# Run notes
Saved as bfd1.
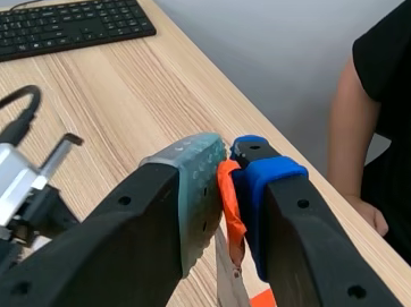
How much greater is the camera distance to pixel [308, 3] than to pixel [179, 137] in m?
0.209

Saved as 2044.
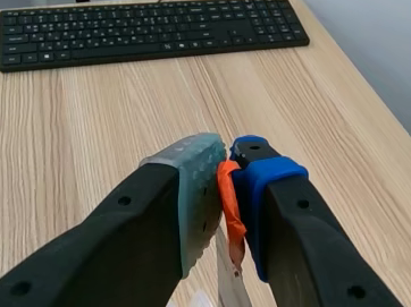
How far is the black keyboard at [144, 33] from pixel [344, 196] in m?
0.351

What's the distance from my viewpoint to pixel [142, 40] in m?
0.616

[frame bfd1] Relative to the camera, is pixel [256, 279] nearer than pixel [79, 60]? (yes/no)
Yes.

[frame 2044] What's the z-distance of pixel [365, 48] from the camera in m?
0.757

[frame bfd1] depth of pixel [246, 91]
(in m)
0.996

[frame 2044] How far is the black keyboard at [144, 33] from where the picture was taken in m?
0.625

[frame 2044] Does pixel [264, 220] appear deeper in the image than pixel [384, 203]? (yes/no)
No.

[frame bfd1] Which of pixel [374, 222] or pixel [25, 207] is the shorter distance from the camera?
pixel [25, 207]

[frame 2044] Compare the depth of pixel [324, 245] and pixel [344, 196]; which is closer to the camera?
pixel [324, 245]

